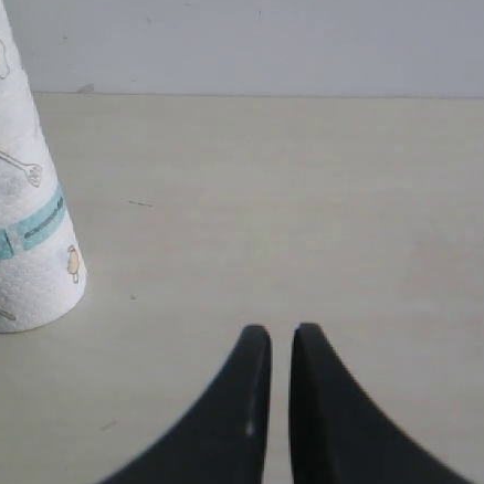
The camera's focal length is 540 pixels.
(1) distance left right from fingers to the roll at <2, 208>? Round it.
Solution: Left by 16 centimeters.
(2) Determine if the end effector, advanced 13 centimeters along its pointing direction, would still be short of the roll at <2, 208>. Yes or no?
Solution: Yes.
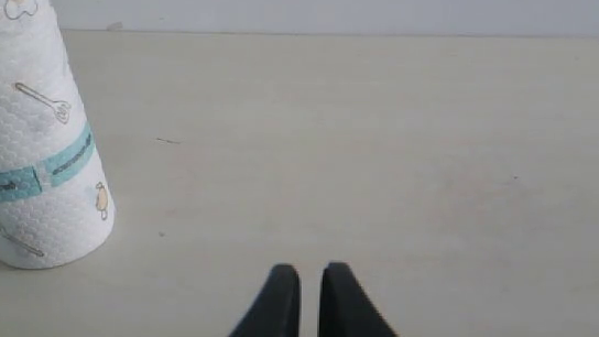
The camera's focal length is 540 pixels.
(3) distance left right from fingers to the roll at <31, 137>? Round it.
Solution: Left by 15 centimeters.
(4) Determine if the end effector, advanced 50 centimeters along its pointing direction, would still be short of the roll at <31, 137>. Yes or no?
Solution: No.
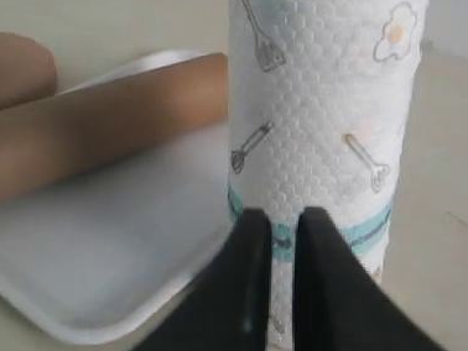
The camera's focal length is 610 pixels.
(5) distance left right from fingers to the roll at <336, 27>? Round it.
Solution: Right by 2 centimeters.
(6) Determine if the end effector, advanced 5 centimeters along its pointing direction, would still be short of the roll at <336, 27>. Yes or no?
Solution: Yes.
